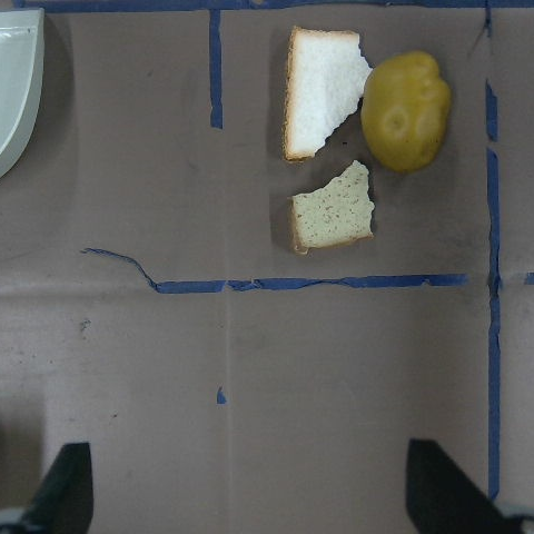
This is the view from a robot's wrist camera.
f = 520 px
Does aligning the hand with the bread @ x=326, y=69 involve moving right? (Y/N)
Y
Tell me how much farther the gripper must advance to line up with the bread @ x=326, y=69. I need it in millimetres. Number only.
285
